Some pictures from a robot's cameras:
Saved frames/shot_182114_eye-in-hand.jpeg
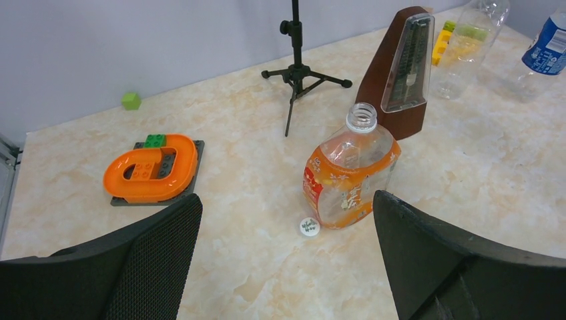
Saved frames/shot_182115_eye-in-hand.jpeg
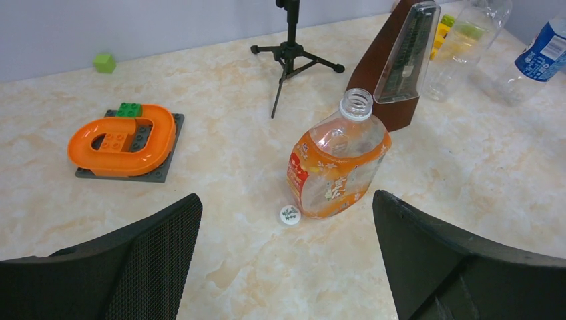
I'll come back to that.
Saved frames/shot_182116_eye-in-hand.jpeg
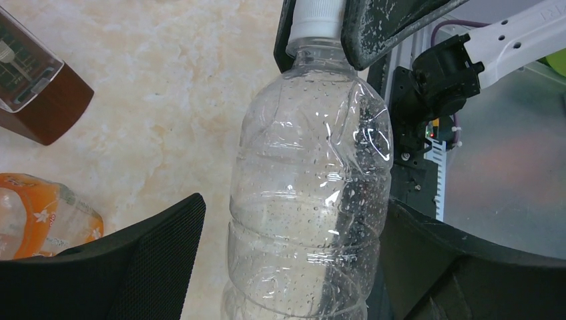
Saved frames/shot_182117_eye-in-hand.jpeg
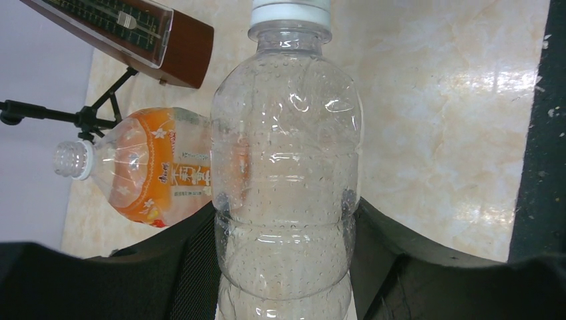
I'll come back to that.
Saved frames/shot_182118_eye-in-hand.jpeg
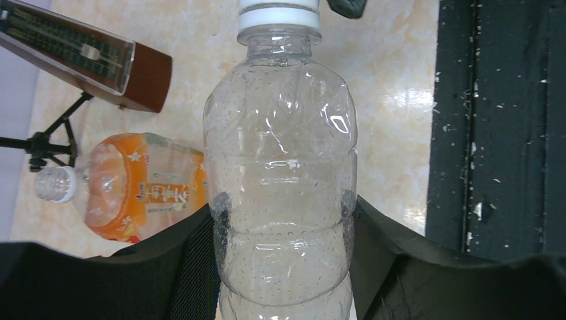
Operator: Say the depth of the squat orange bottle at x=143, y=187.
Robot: About 284 mm
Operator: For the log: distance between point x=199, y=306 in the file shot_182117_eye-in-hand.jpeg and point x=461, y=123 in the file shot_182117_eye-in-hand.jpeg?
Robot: About 262 mm
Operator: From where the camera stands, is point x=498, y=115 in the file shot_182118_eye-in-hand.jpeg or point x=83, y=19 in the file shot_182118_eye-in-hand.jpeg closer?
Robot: Point x=498, y=115 in the file shot_182118_eye-in-hand.jpeg
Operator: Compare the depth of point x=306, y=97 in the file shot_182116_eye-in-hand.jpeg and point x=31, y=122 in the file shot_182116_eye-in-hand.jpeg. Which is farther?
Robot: Point x=31, y=122 in the file shot_182116_eye-in-hand.jpeg
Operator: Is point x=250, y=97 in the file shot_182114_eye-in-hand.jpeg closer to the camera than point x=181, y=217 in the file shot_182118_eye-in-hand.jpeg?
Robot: No
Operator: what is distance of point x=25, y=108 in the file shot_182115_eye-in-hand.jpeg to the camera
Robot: About 487 mm
